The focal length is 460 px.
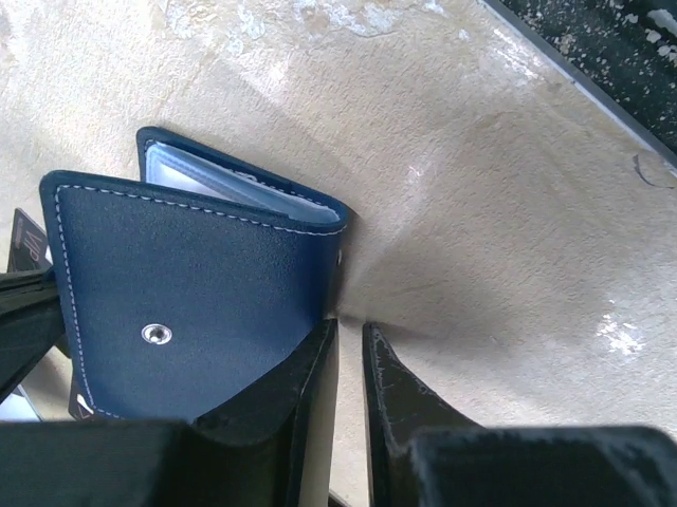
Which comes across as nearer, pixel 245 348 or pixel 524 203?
pixel 524 203

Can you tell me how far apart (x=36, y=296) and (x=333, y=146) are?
0.309ft

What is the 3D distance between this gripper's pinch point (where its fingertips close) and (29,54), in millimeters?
151

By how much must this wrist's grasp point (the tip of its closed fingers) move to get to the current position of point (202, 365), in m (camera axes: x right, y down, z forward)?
(-0.051, 0.014, 0.013)

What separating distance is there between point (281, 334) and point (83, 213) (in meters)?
0.067

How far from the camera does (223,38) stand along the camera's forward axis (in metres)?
0.128

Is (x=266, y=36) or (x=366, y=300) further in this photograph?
(x=366, y=300)

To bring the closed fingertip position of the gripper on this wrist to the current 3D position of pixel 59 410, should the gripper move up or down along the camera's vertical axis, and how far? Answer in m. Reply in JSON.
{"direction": "down", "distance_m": 0.078}

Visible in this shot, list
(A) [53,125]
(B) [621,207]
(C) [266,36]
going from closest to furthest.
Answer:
(B) [621,207]
(C) [266,36]
(A) [53,125]

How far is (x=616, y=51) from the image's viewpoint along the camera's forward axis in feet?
0.322

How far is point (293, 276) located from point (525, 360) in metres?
0.072

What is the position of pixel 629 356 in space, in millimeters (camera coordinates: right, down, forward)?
(75, 27, 111)

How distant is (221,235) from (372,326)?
51 mm

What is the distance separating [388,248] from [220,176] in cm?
5.5

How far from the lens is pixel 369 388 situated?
0.093 meters

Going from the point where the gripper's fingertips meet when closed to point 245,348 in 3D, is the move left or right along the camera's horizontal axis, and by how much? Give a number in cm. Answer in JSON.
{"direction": "left", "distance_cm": 3.5}

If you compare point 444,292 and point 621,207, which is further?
point 444,292

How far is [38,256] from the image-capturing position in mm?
237

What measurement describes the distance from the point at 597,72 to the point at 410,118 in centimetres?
4.5

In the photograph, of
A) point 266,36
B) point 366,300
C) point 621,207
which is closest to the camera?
point 621,207

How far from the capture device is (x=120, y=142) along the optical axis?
0.554ft

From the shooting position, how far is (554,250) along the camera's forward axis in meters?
0.108

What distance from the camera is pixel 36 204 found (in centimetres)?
21.6

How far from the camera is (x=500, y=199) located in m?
0.109

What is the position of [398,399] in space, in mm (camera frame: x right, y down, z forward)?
(11, 27, 83)

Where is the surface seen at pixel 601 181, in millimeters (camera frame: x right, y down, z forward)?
(58, -16, 96)

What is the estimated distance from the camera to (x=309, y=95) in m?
0.123
